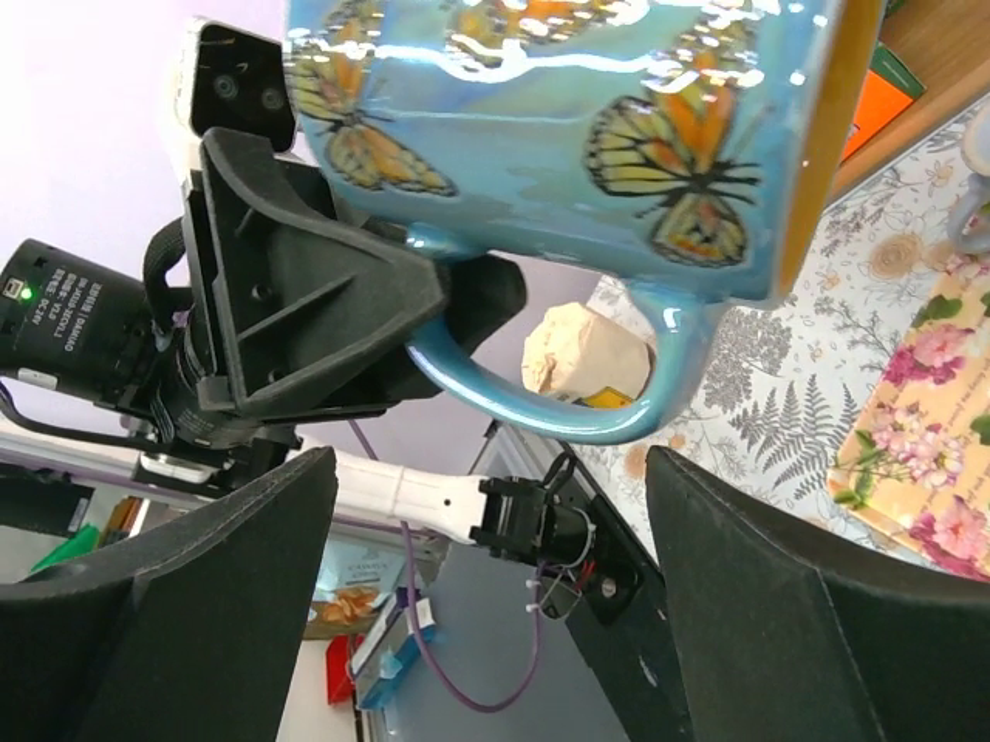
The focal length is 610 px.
Estimate the distance between the fingertips and the mug near (652, 142). Measure in m. -> ~0.082 m
Estimate the distance between the fingertips and the floral tray near (908, 472). Measure in m. -> ~0.390 m
